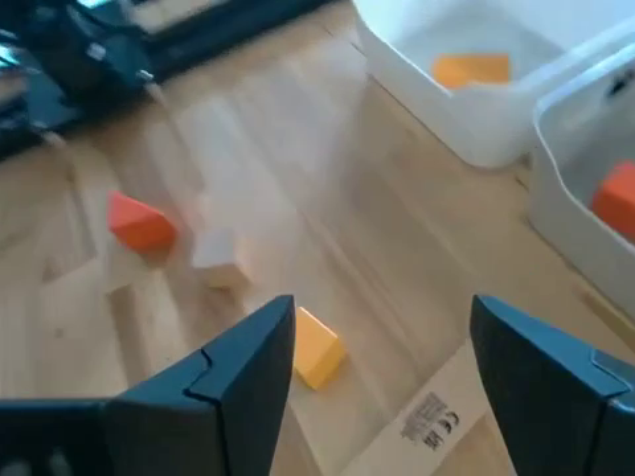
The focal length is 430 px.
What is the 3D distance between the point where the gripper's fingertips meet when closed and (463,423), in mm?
159

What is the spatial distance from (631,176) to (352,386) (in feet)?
0.691

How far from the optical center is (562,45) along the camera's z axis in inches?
14.47

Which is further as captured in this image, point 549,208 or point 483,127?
point 483,127

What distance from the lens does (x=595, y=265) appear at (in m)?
0.236

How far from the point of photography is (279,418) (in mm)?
92

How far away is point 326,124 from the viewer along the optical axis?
1.248 feet

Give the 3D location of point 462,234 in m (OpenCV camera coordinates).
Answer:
(0.101, -0.002, 0.293)

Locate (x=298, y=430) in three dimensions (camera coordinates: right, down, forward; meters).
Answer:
(-0.010, 0.110, 0.245)

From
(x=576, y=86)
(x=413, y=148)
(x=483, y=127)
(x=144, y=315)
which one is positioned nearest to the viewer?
(x=576, y=86)

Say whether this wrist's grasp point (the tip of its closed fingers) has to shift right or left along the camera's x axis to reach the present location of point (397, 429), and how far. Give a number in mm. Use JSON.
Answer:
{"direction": "right", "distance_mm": 26}

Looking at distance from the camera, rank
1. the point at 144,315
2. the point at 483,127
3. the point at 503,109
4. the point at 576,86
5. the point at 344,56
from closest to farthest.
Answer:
the point at 576,86 → the point at 503,109 → the point at 483,127 → the point at 144,315 → the point at 344,56

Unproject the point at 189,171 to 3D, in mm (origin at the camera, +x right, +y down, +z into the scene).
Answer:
(-110, -58, 383)

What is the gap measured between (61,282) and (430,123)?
315 millimetres

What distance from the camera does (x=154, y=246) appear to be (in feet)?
1.126

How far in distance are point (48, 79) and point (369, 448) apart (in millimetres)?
480

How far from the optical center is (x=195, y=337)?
29.2 centimetres

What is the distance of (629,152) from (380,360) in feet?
0.741

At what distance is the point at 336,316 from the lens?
279mm

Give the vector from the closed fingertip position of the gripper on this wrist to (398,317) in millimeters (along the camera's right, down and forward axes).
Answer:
(34, 32, 162)

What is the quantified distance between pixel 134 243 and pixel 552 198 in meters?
0.291

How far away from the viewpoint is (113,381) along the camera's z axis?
0.943ft

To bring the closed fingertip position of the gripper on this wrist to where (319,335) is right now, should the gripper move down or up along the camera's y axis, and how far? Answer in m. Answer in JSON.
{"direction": "down", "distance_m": 0.035}

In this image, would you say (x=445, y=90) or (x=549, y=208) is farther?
(x=445, y=90)

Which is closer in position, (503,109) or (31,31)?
(503,109)

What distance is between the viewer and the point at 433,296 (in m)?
0.273

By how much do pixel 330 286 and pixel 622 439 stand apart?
241 millimetres
